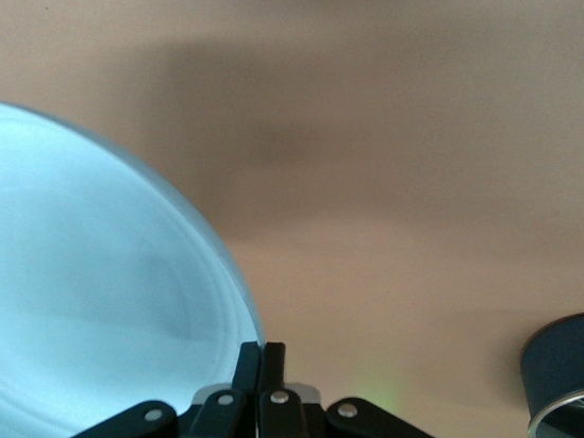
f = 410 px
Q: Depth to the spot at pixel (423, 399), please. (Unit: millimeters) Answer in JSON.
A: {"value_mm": 544}
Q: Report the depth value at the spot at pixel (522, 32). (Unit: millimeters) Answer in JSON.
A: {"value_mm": 288}
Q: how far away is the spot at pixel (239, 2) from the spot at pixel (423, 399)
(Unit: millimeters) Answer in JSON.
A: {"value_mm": 514}
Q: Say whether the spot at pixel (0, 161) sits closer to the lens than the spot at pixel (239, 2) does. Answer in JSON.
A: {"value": true}
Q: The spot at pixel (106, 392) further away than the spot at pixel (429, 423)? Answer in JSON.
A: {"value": false}
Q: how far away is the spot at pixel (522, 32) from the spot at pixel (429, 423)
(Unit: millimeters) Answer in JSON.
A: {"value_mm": 506}
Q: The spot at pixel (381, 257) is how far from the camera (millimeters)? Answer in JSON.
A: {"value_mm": 431}
